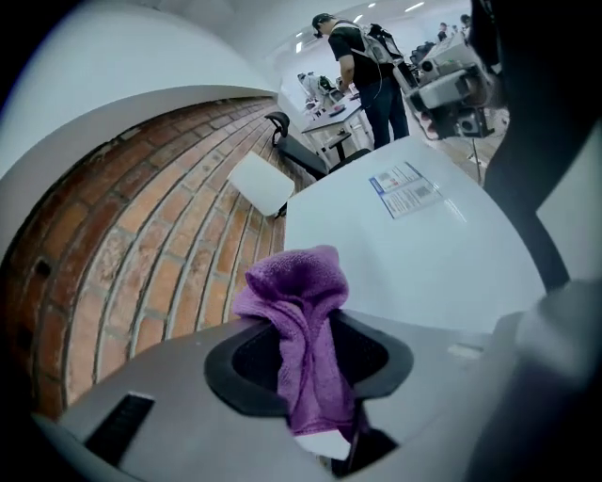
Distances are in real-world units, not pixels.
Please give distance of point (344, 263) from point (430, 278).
Around 93mm.
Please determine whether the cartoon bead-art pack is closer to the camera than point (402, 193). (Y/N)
I can't spot any cartoon bead-art pack.
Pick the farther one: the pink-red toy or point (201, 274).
This image doesn't seem to have a pink-red toy in it.
